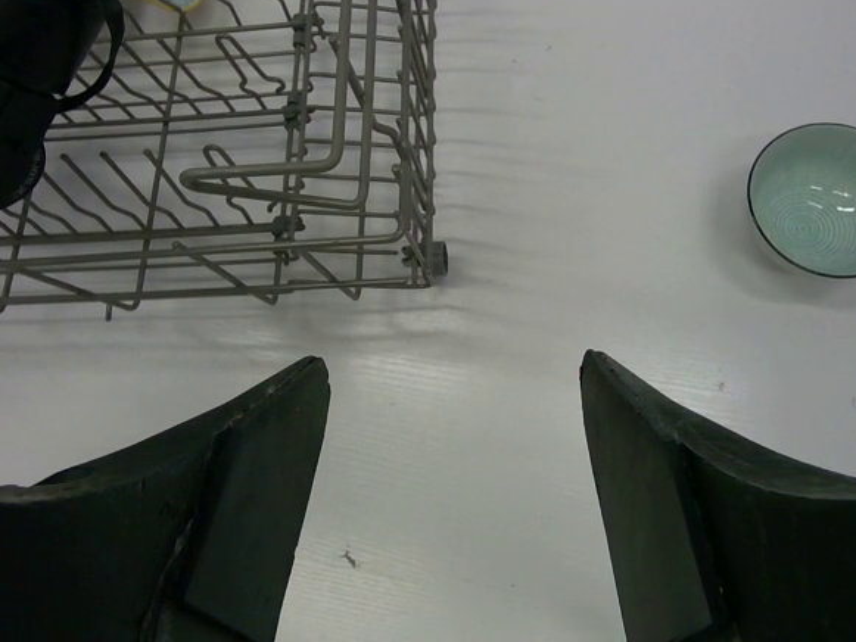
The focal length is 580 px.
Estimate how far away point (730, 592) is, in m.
0.06
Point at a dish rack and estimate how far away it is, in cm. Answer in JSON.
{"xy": [289, 61], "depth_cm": 48.5}
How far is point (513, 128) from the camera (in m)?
0.48
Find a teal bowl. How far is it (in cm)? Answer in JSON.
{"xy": [836, 200], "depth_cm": 42.5}
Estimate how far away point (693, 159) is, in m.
0.46
